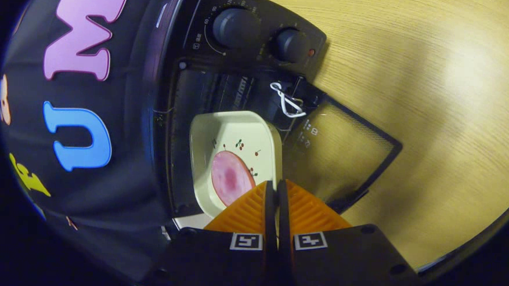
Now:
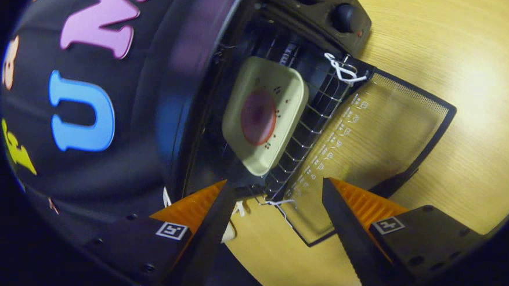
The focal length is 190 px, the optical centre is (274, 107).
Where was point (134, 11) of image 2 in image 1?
[107, 33]
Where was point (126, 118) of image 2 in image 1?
[119, 134]
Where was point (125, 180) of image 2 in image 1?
[128, 190]
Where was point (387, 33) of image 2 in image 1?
[345, 46]
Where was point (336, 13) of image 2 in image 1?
[275, 43]
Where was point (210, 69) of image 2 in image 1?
[158, 130]
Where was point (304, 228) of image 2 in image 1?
hidden
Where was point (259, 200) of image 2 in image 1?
hidden
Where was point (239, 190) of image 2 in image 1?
hidden
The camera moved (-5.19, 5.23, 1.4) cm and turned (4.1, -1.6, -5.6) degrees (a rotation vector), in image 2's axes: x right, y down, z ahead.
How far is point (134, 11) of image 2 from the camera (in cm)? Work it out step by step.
Match in image 1: (107, 33)
Lens distortion: too large to triangulate
Estimated depth ≈ 39.6 cm
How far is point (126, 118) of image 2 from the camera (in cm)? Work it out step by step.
Match in image 1: (119, 134)
Lens distortion: too large to triangulate
Estimated depth ≈ 53.2 cm
